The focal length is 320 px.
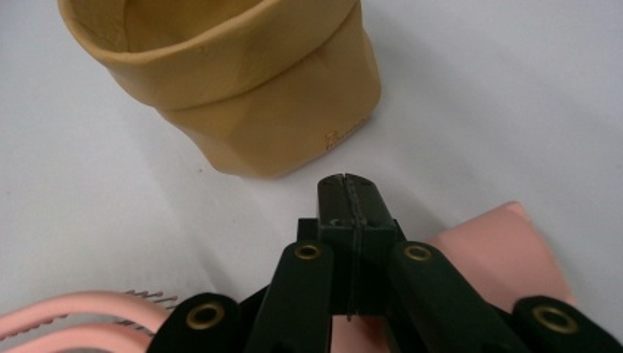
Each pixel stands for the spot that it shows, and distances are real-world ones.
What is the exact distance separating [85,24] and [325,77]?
6.4 centimetres

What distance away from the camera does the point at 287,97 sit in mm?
93

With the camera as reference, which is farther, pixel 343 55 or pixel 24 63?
pixel 24 63

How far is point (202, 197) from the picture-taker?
140 millimetres

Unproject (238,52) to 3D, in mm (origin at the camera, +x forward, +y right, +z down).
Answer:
(73, -17, -28)

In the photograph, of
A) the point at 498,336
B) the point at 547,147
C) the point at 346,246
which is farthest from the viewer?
the point at 547,147

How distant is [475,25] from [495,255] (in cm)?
11.3

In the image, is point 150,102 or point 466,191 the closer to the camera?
point 150,102

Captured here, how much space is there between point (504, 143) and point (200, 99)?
0.113 meters

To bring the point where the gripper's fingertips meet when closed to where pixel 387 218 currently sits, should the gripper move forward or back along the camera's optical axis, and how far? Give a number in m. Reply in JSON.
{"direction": "back", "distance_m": 0.035}

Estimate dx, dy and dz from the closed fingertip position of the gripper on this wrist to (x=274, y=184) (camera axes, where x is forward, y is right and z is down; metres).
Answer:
(0.025, -0.025, -0.003)

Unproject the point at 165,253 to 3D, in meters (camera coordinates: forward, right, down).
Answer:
(0.134, -0.062, 0.033)

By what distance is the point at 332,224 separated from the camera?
0.248 ft

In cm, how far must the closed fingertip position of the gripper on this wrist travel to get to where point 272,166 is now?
2.7

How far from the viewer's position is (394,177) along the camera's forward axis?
0.422 ft

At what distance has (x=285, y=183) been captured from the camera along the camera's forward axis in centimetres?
13.7

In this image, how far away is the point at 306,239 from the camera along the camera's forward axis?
3.23 inches

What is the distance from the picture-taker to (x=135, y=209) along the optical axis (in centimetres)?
14.5

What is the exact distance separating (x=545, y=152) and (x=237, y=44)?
4.65 inches

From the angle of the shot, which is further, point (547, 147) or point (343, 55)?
point (547, 147)

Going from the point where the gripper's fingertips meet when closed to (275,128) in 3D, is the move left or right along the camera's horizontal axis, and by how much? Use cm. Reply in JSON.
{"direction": "left", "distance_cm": 2.0}

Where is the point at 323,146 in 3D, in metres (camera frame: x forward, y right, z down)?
(0.126, 0.005, -0.012)

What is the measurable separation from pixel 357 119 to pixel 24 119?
18.9 centimetres

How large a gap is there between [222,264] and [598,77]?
0.548ft

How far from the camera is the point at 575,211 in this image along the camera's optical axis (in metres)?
0.111

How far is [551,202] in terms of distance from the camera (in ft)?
0.374

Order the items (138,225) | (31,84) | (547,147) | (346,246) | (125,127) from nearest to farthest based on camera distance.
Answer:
(346,246)
(547,147)
(138,225)
(125,127)
(31,84)
